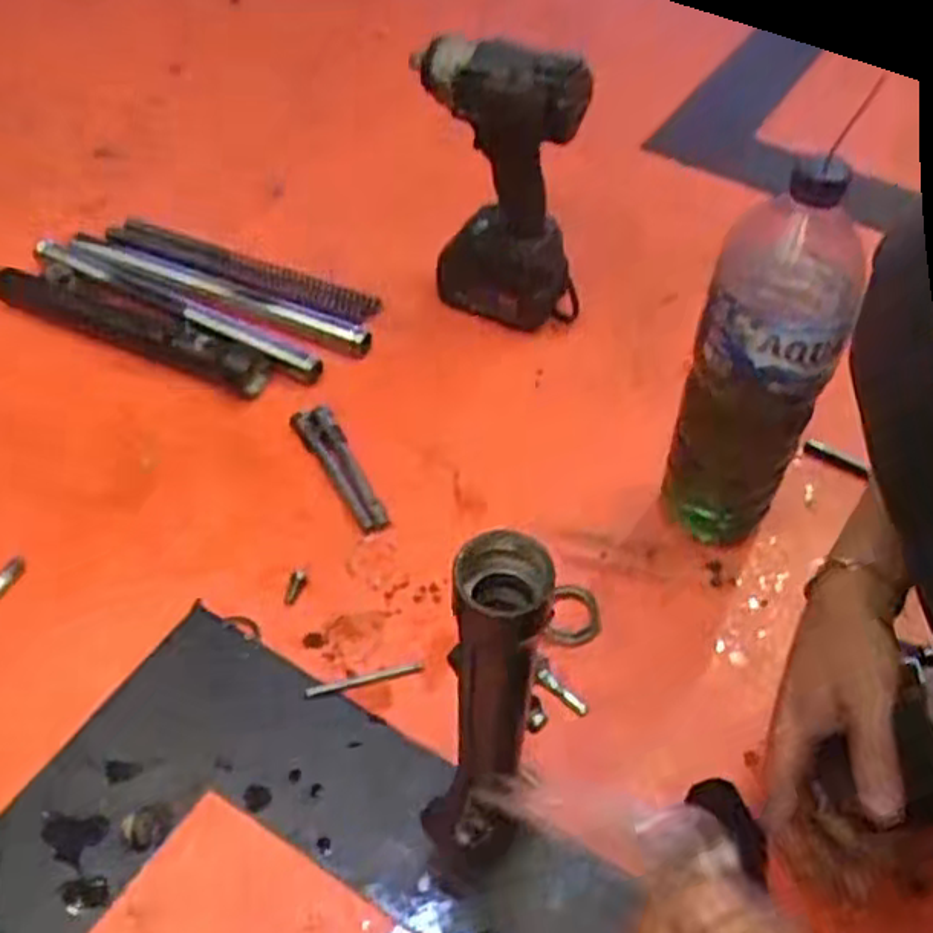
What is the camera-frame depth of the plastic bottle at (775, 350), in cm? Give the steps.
Edges: (830, 159), (702, 543)
Actual size across the view ~ 27.7 cm
Apparent size = sqrt((830 - 702)**2 + (543 - 159)**2) = 405 px
Focal length ~ 970 px
Depth = focal length * actual size / apparent size = 970 * 27.7 / 405 = 66.3 cm
